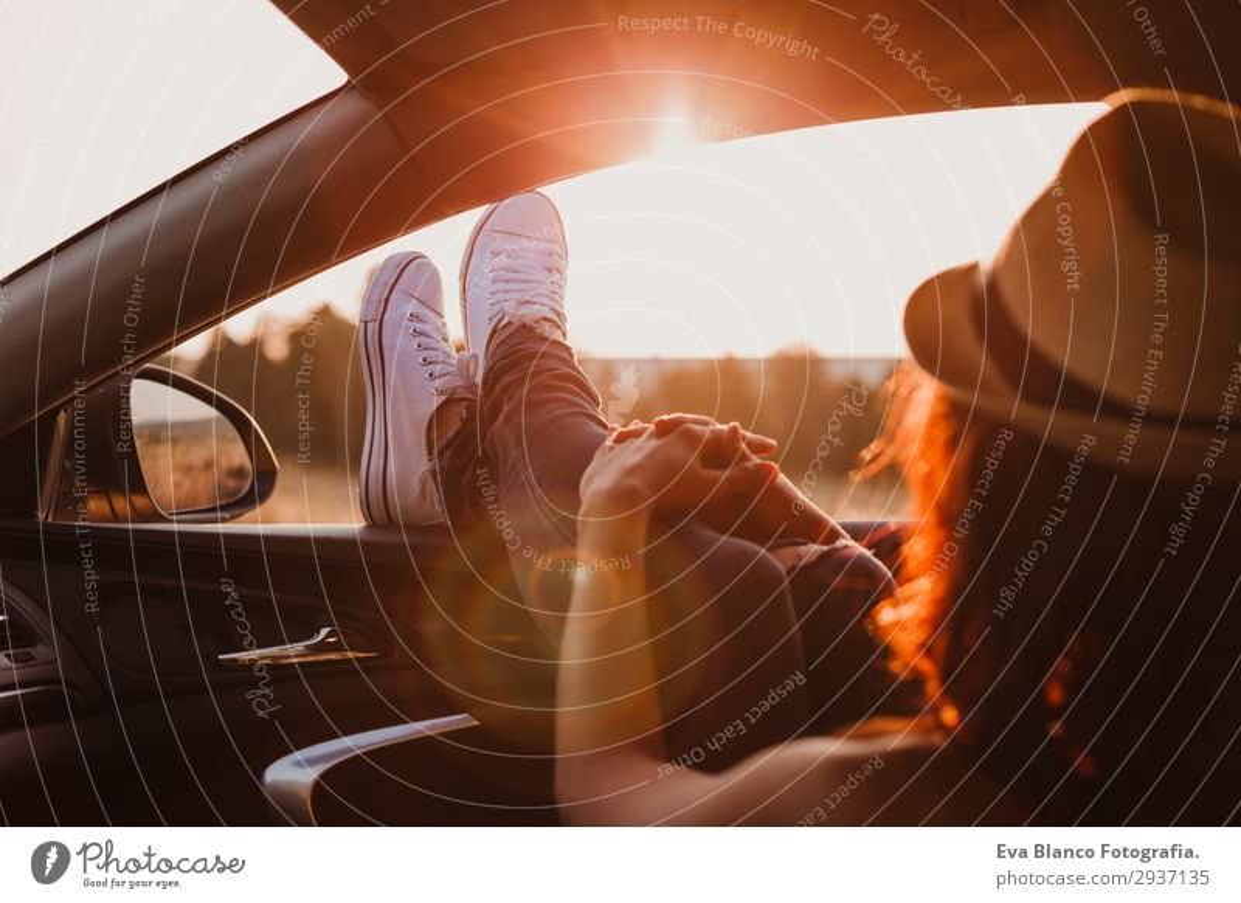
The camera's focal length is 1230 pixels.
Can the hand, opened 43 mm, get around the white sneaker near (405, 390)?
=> no
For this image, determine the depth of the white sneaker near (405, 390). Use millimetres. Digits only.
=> 1182
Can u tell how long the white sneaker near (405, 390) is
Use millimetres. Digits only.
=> 258
